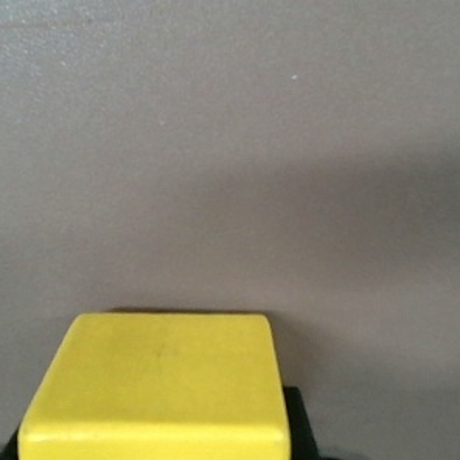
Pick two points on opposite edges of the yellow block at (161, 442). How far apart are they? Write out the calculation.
Actual size ≈ 4.9 cm
Opposite edges: (19, 442), (288, 442)
Size in the image = 288 − 19 = 269 px
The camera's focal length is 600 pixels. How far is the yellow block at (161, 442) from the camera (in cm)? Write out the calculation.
Distance = focal length × actual size ÷ size in the image = 600 × 4.9 ÷ 269 = 10.9 cm
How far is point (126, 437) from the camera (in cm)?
10.9
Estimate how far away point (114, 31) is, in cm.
15.3
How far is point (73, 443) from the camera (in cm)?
10.9
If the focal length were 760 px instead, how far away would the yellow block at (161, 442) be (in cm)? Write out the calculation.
Distance = focal length × actual size ÷ size in the image = 760 × 4.9 ÷ 269 = 13.8 cm
